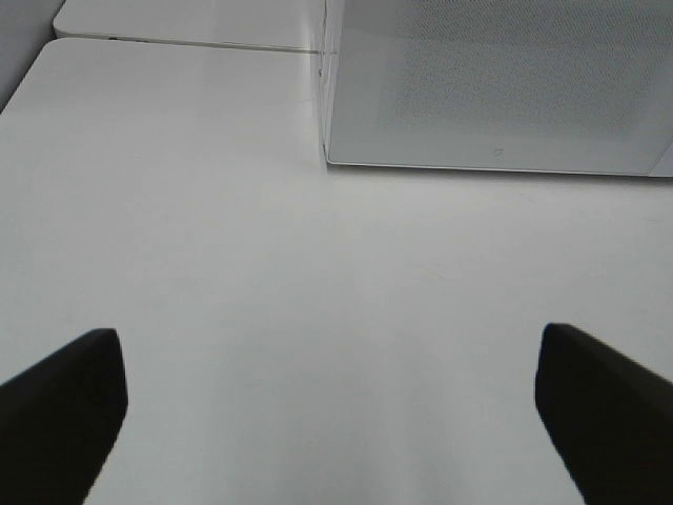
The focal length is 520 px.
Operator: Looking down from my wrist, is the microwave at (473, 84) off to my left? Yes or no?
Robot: no
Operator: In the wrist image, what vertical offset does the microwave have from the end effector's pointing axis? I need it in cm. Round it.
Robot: 3 up
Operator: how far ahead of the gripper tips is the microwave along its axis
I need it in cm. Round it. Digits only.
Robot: 37
